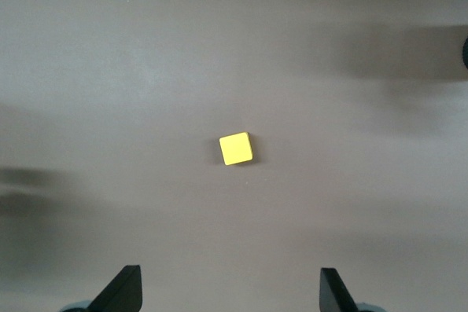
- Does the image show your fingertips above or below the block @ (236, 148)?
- below
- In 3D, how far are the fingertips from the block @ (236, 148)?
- about 15.1in
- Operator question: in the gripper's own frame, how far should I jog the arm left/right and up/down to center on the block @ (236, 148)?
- left 0.6in, up 1.7in
